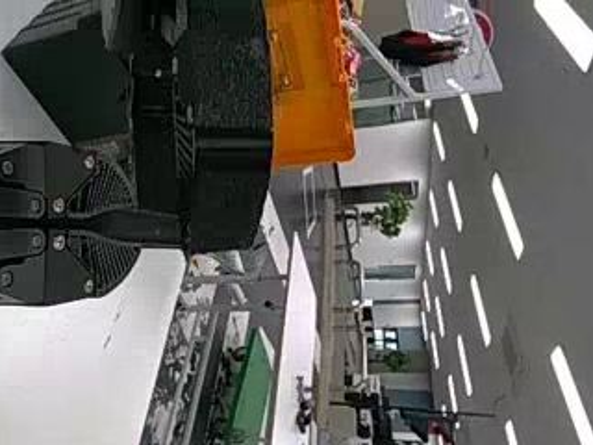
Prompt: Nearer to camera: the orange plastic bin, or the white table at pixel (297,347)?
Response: the orange plastic bin

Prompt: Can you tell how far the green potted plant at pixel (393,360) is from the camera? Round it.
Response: 10.34 m

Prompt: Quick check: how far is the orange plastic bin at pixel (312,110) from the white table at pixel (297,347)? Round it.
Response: 1.22 m

